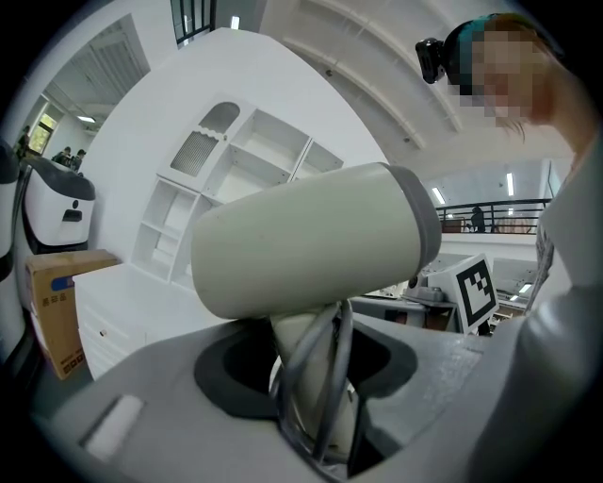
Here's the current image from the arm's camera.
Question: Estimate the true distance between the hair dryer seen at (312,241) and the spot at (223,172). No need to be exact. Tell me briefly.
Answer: It's about 97 centimetres.

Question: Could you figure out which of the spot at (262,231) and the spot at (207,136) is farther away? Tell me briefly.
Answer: The spot at (207,136) is more distant.

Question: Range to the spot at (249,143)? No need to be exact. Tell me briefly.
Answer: 88 centimetres.

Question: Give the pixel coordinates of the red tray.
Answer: This image doesn't seem to have a red tray in it.

